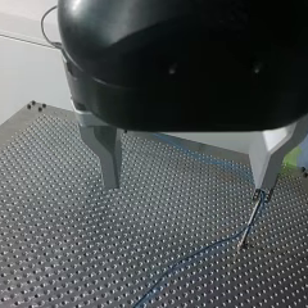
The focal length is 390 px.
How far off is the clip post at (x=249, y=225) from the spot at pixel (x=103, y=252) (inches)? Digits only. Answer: 10.7
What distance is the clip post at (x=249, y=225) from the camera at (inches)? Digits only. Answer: 28.1
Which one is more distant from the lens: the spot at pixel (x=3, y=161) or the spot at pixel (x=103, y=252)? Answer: spot at pixel (x=3, y=161)
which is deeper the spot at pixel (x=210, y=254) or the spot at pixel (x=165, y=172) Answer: spot at pixel (x=165, y=172)
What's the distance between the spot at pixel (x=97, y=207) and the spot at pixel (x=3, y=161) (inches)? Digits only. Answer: 9.3
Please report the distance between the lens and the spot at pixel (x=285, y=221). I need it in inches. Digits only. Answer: 32.8
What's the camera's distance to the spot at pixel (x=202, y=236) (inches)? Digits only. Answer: 29.0
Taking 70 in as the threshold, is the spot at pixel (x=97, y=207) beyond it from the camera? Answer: Nope
